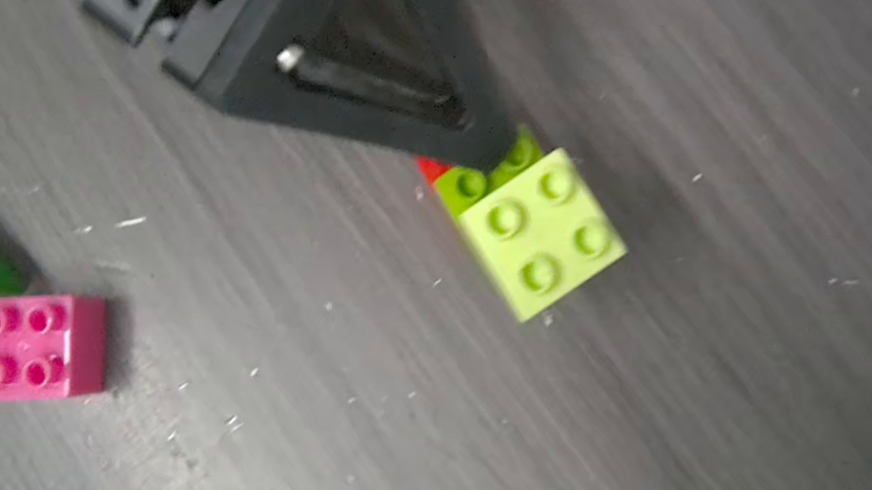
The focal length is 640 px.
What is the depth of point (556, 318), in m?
0.22
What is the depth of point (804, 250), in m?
0.22
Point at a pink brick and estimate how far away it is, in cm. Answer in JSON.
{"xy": [40, 335], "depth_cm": 20.8}
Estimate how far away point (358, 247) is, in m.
0.23
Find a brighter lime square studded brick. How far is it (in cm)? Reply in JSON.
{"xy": [539, 232], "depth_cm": 16.7}
